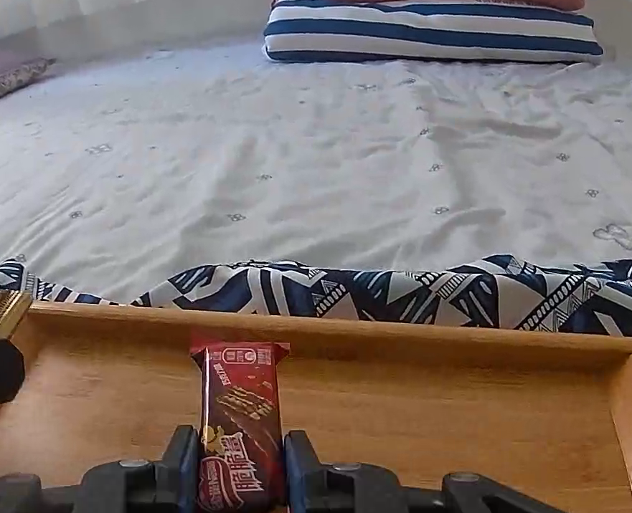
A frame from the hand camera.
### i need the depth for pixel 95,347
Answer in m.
0.263 m

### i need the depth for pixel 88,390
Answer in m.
0.238 m

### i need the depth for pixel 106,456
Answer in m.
0.205 m

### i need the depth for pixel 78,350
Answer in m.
0.263 m

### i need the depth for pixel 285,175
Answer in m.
0.478 m

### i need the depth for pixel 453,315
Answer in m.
0.272 m

